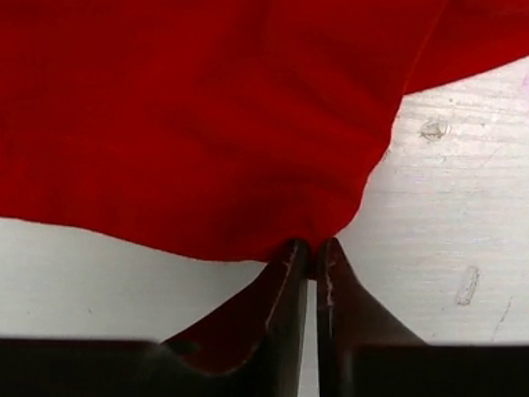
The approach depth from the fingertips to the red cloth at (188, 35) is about 2.8 centimetres.
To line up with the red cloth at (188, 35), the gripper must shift left.
